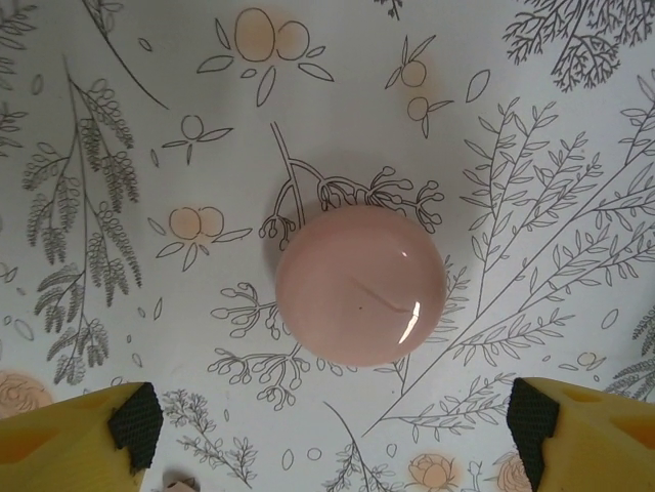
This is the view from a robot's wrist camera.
To fit around the pink case seen at <360, 284>, the fingers should spread 5.0 cm.
The camera sees the flowered cloth seen at <154, 124> at a depth of 11.4 cm.
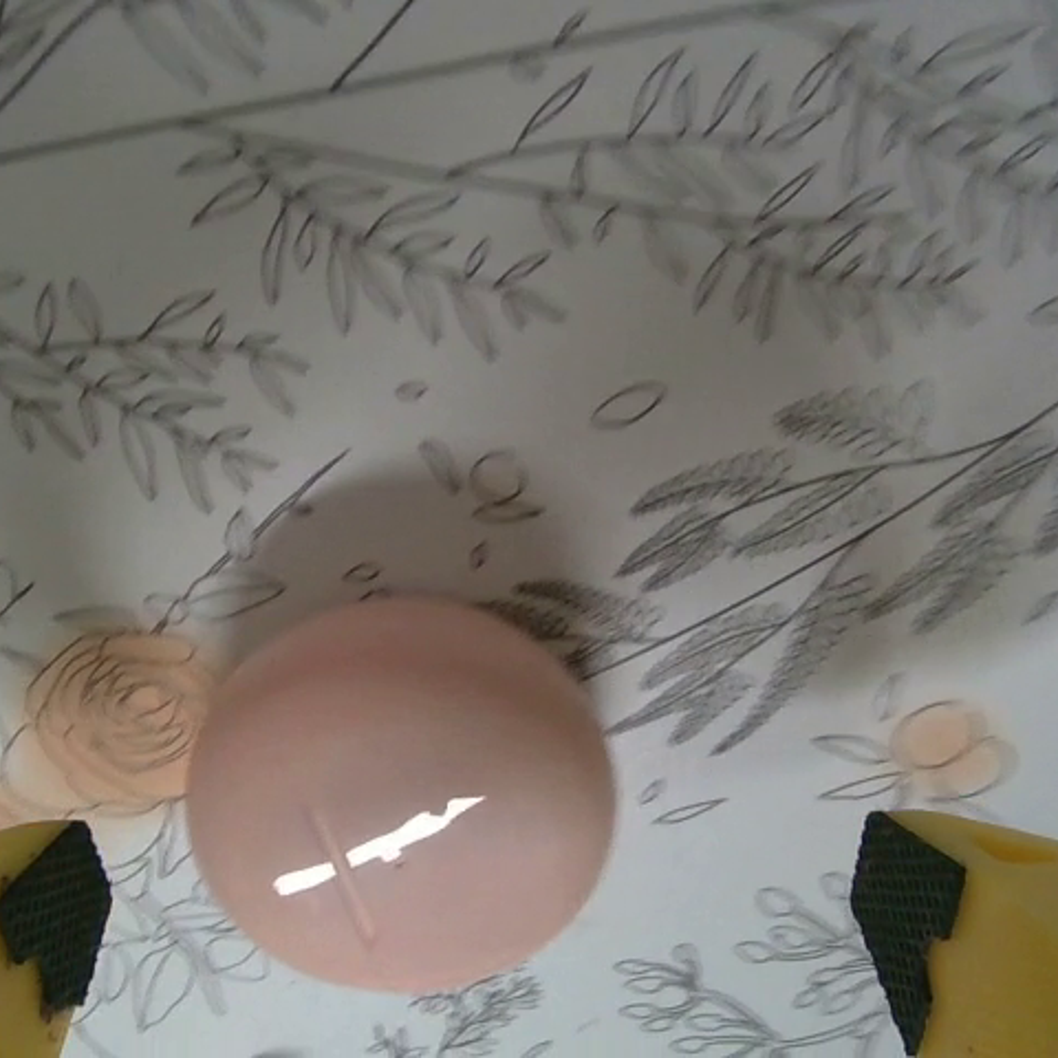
To fit around the round pale-pink plastic case seen at <400, 790>, the fingers should spread 5.0 cm.
The camera sees the round pale-pink plastic case seen at <400, 790> at a depth of 9.3 cm.
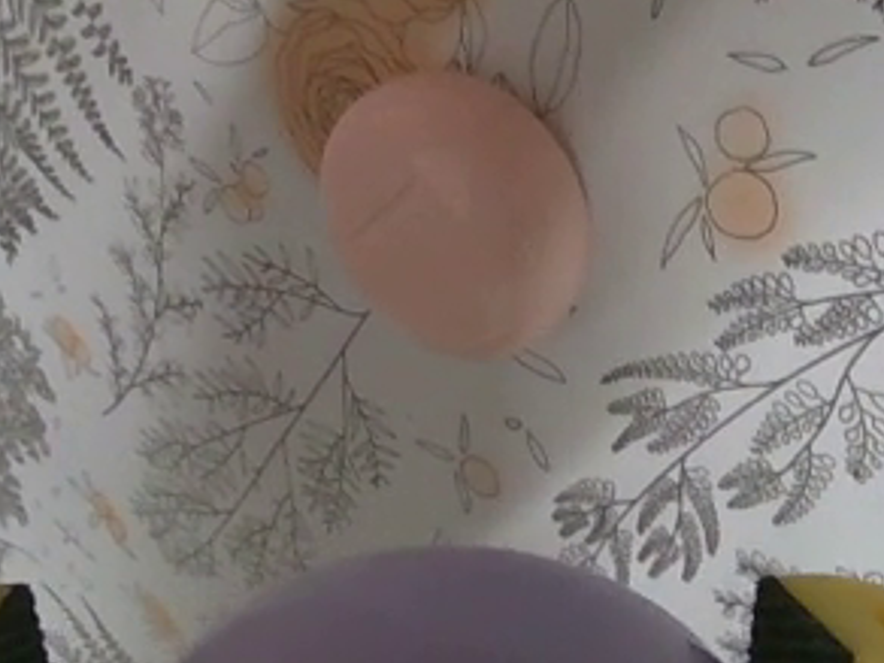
To fit around the pale pink round case seen at <458, 213>, the fingers should spread 4.9 cm.
The camera sees the pale pink round case seen at <458, 213> at a depth of 18.3 cm.
